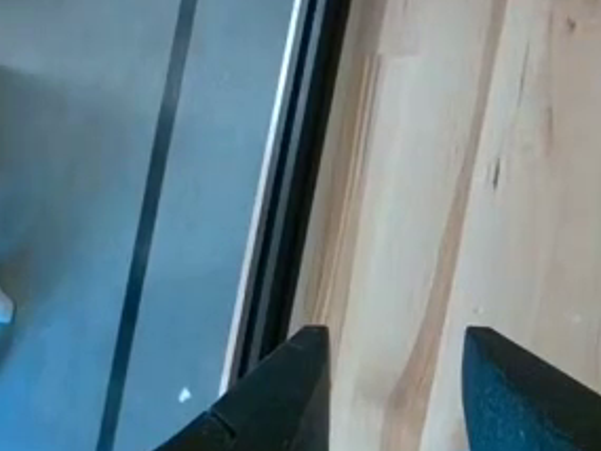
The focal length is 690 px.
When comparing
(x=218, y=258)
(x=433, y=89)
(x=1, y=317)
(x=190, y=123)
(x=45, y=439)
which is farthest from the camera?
(x=1, y=317)

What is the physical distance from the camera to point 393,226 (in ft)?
1.138

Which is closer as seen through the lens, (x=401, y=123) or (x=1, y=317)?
(x=401, y=123)

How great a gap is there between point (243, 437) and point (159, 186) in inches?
72.39

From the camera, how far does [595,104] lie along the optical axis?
28.6 centimetres

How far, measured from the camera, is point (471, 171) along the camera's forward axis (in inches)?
12.66

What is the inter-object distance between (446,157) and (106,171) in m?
1.830

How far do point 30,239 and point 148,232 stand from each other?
2.064 ft

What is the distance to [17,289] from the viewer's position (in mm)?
2290

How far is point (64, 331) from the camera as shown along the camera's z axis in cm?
207.8

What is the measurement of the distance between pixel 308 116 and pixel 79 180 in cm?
188.3

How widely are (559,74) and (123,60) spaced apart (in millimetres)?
1924

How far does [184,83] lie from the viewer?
185.4cm

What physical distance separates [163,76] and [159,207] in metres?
0.368

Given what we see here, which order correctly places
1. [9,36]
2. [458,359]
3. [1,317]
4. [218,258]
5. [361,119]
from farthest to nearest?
1. [9,36]
2. [1,317]
3. [218,258]
4. [361,119]
5. [458,359]

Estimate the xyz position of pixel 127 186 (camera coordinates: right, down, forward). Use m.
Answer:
(-0.484, -0.109, 1.961)

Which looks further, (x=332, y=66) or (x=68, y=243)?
(x=68, y=243)

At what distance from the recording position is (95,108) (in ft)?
6.970

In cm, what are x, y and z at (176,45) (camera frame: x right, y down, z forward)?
(-33.7, -49.2, 189.9)

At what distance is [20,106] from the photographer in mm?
2447

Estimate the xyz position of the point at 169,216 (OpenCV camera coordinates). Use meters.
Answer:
(-0.340, -0.024, 1.821)

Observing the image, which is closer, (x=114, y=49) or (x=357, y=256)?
(x=357, y=256)

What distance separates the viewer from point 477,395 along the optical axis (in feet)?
0.307
